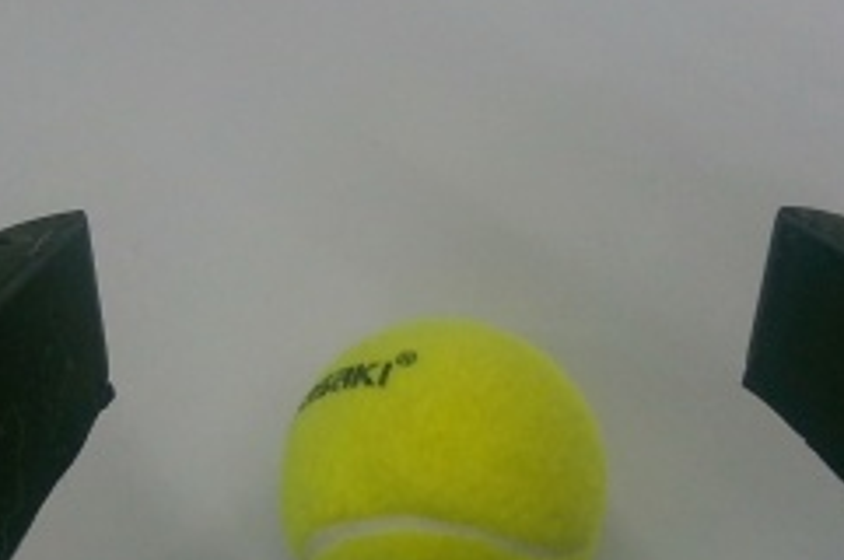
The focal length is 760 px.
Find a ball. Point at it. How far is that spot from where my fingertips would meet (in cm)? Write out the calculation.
Where the fingertips would meet: pixel (433, 306), depth ≈ 11.2 cm
Ball: pixel (443, 481), depth ≈ 12.9 cm
Forward = object depth − fingertip depth = 12.9 − 11.2 = 1.7 cm
Right of the fingertips ≈ 0.3 cm
Down from the fingertips ≈ 3.1 cm
Straight-line distance = √(forward² + right² + down²) = √(1.7² + 0.3² + 3.1²) = 3.5 cm
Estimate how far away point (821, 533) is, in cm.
17.3
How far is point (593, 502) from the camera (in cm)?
14.2
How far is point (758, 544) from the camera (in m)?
0.174
